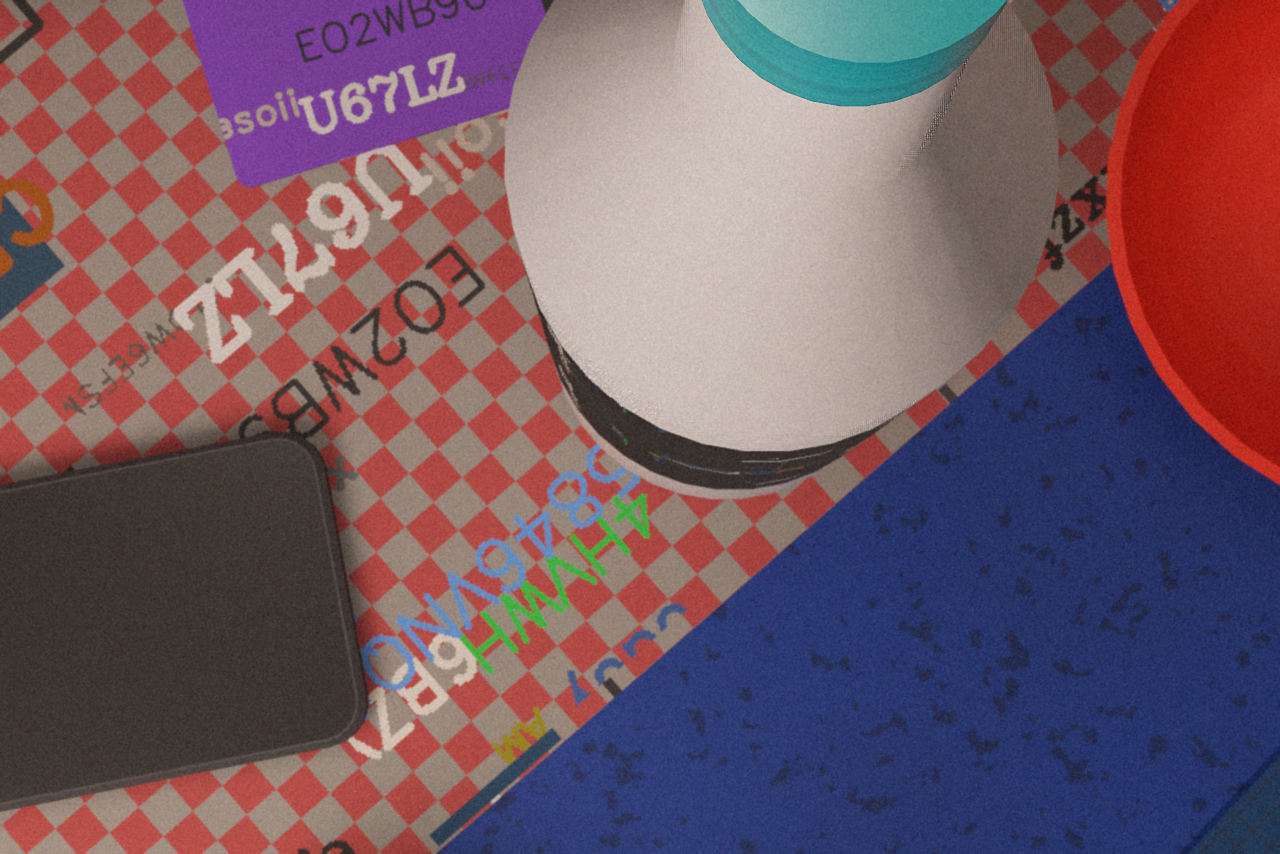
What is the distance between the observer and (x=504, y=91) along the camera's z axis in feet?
1.639

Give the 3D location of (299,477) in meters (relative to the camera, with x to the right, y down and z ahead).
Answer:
(-0.073, 0.011, 0.485)

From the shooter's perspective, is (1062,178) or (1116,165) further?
(1062,178)

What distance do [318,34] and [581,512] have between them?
120 mm

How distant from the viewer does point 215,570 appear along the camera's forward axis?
483 mm

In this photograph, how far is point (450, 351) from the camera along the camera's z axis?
0.496 metres

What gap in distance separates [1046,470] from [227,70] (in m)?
0.199

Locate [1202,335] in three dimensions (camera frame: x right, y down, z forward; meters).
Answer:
(0.120, -0.020, 0.485)

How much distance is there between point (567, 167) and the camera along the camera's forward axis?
29.0 centimetres

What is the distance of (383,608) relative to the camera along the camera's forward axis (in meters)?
0.491

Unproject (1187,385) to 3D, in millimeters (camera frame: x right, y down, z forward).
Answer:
(112, -8, 465)

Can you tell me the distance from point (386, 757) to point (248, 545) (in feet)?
0.178

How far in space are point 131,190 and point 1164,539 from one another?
0.780 ft

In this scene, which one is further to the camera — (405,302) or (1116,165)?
(405,302)

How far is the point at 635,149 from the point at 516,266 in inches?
8.93

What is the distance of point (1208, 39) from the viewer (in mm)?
479

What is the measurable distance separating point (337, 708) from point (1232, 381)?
0.202m

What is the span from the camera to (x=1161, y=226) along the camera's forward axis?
48.5cm

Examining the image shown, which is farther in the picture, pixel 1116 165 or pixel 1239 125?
pixel 1239 125

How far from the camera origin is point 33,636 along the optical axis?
0.482 metres

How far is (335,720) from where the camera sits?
0.481 metres
